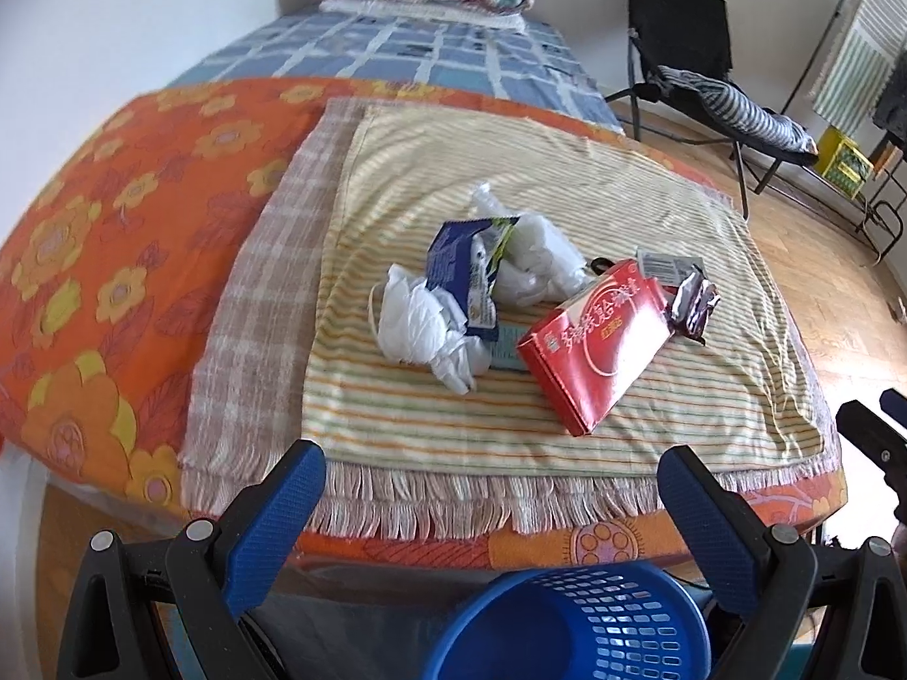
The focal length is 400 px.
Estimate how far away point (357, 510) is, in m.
0.218
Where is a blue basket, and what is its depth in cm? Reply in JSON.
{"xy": [610, 649], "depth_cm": 35.6}
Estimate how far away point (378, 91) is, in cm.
52.7
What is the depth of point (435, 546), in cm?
21.7
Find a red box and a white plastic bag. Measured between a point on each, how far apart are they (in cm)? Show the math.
Red box: pixel (584, 354), depth ~ 26.8 cm
White plastic bag: pixel (421, 325), depth ~ 24.5 cm
Gap across the image ~ 10.8 cm
Depth gap = 26.8 - 24.5 = 2.3 cm
Straight-line distance = sqrt(gap across the image**2 + depth gap**2) = sqrt(10.8**2 + 2.3**2) = 11.0 cm
